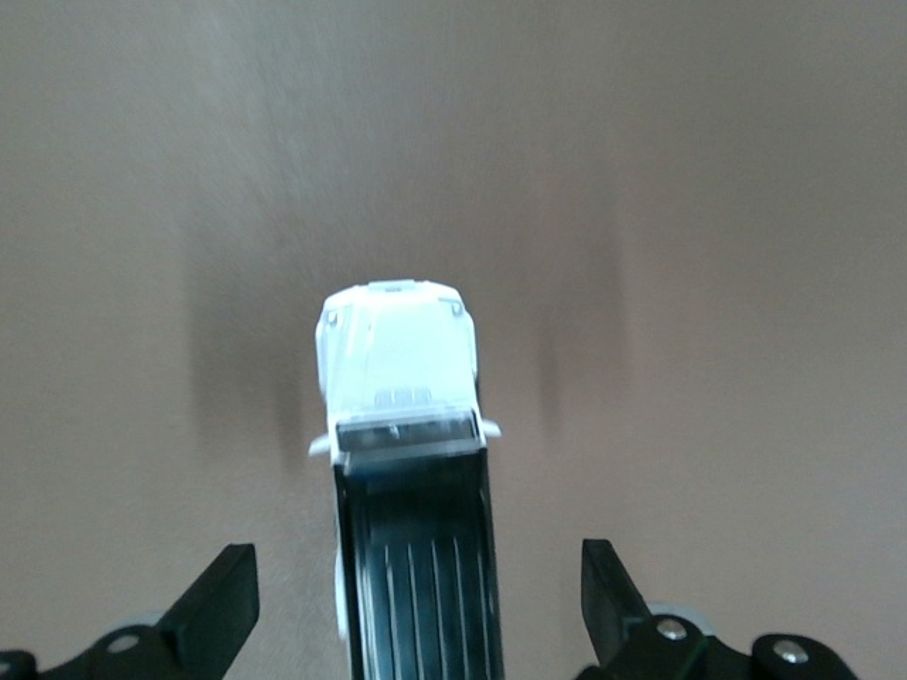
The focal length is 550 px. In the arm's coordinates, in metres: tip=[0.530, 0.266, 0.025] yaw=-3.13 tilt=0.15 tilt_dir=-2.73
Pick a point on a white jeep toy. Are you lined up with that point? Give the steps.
White jeep toy: pixel (406, 427)
Spot straight below the gripper: (423, 553)
Error right in the image ≈ -0.005 m
Error up in the image ≈ 0.043 m
Image right, in the arm's axes = (cos(yaw), sin(yaw)) = (cos(-3.13), sin(-3.13)) = (-1.000, -0.012)
Image up, in the arm's axes = (-sin(yaw), cos(yaw)) = (0.012, -1.000)
Move = error right × image right + error up × image up = -0.005 × (-1.000, -0.012) + 0.043 × (0.012, -1.000) = (0.006, -0.043) m
Goal = tip + move = (0.530, 0.266) + (0.006, -0.043) = (0.536, 0.223) m
Distance to move = √(0.006² + (-0.043)²) = 0.043 m
Lined up (within 0.02 m)? 0.043 ≥ 0.02, so no
